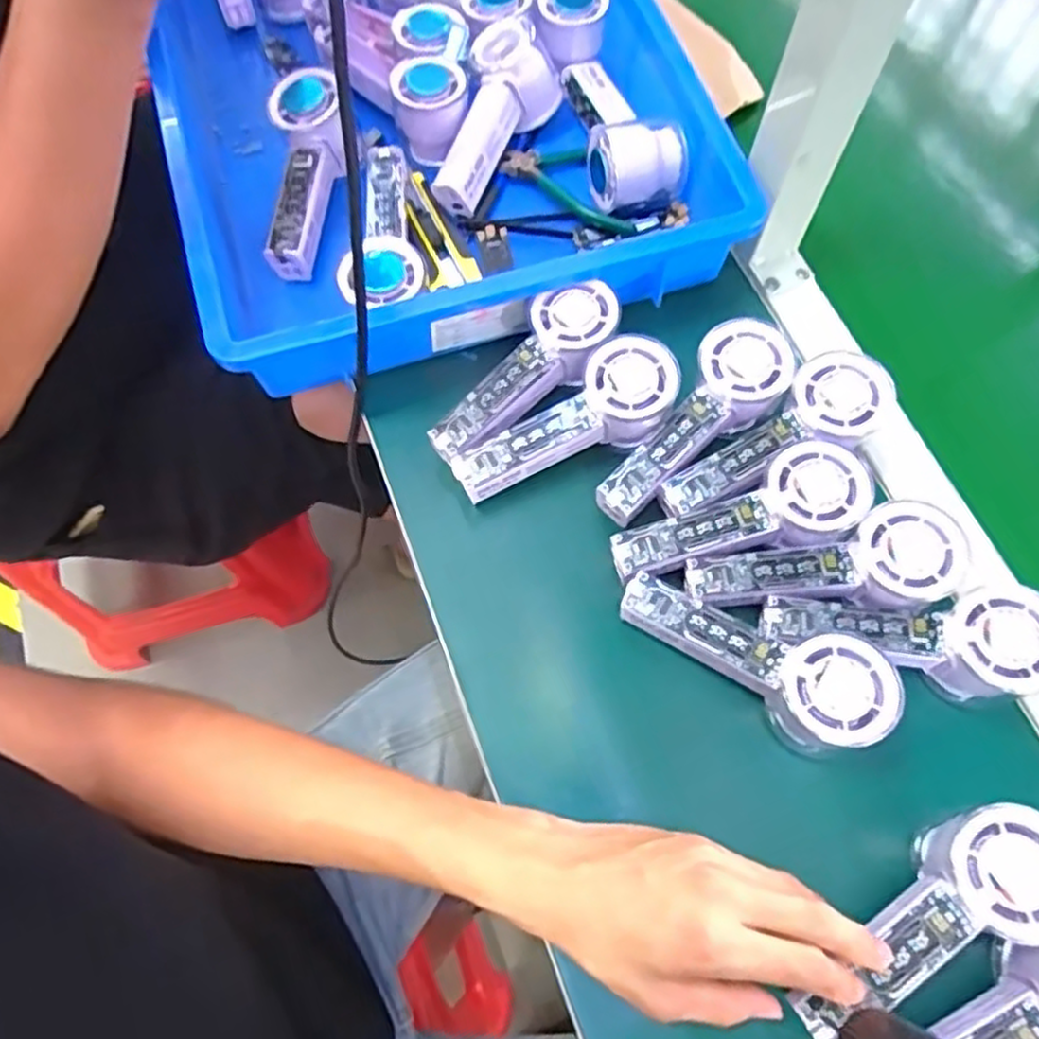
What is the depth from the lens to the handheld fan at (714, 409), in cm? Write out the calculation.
Edge pixels: (768, 323), (623, 527)
True size across the view ≈ 15.6 cm
Apparent size = √((768 - 623)² + (527 - 323)²) = 250 px
Focal length ≈ 750 px
Depth = focal length · true size / apparent size = 750 · 15.6 / 250 = 46.8 cm
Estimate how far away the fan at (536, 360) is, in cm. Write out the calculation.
Edge pixels: (594, 280), (449, 463)
True size across the view ≈ 15.0 cm
Apparent size = √((594 - 449)² + (463 - 280)²) = 233 px
Depth = focal length · true size / apparent size = 750 · 15.0 / 233 = 48.3 cm
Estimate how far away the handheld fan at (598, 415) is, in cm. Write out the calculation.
Edge pixels: (472, 504), (671, 352)
True size across the view ≈ 15.7 cm
Apparent size = √((671 - 472)² + (504 - 352)²) = 250 px
Depth = focal length · true size / apparent size = 750 · 15.7 / 250 = 47.1 cm
